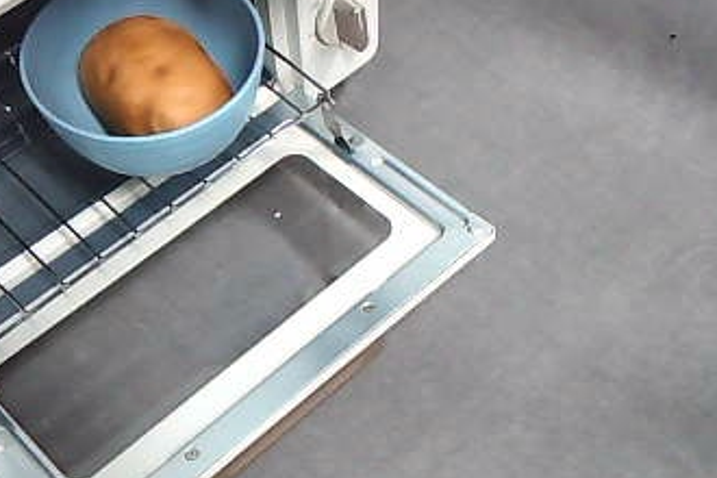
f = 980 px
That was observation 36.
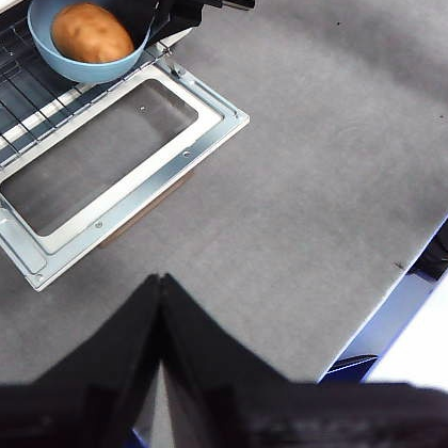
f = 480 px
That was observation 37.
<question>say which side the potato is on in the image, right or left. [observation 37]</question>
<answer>left</answer>
